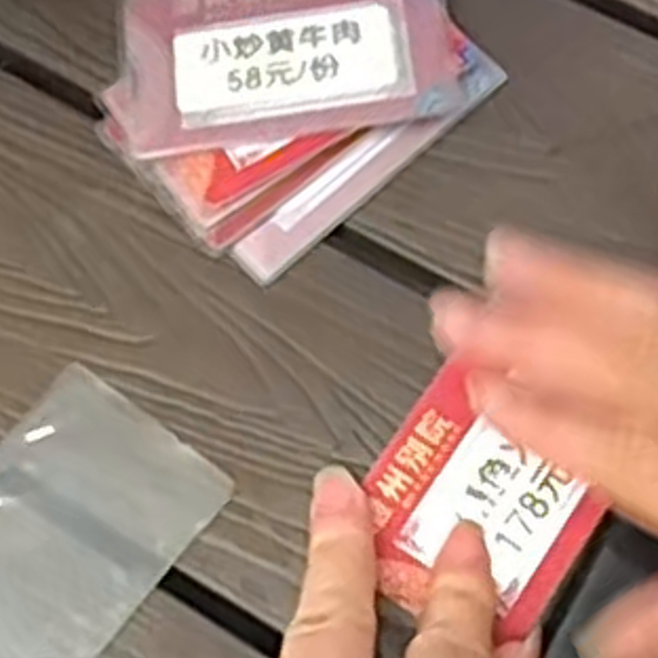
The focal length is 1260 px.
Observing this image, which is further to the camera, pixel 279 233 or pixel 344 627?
pixel 279 233

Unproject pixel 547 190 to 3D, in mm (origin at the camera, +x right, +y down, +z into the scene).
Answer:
(59, -37, 341)

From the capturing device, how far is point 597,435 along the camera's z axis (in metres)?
0.286

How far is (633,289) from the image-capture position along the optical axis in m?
0.290

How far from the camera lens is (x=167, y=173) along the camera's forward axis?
348 mm

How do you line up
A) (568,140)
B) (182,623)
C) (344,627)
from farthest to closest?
(568,140)
(182,623)
(344,627)

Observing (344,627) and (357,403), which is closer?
(344,627)

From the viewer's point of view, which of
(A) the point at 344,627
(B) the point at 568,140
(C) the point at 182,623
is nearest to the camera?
(A) the point at 344,627

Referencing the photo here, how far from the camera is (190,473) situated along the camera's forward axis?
0.325m

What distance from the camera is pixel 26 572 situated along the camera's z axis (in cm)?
32.0

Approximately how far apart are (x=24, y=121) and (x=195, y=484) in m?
0.121

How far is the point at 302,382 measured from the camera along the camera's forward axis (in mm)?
331

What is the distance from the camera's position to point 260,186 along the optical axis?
13.51 inches

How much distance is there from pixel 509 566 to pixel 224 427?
0.266 feet

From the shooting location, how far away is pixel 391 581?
30.7 centimetres

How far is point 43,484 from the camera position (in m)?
0.329

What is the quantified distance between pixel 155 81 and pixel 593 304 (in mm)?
143

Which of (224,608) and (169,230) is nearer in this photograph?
(224,608)

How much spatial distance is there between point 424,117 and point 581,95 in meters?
0.047

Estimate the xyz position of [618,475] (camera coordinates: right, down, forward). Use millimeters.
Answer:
(65, 33, 282)

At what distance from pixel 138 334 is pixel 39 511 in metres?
0.053

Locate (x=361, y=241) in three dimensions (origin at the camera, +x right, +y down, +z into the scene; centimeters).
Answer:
(0.9, -2.4, 34.4)

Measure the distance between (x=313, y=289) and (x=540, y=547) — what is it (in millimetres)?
91
